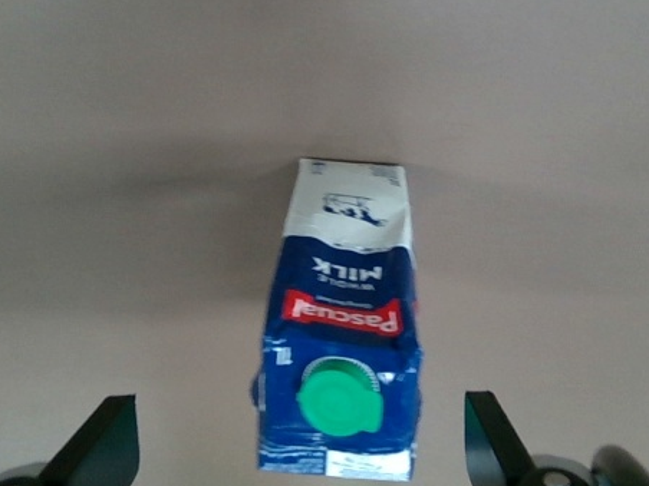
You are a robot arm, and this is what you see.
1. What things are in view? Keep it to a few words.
A milk carton and two gripper fingers
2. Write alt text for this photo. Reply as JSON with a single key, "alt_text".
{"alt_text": "A blue and white Pascual whole milk carton with a green cap, appearing upside down on a plain pale surface between two dark gripper fingers."}
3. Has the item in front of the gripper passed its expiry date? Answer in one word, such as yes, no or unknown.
Unknown
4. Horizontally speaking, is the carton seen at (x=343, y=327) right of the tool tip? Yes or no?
yes
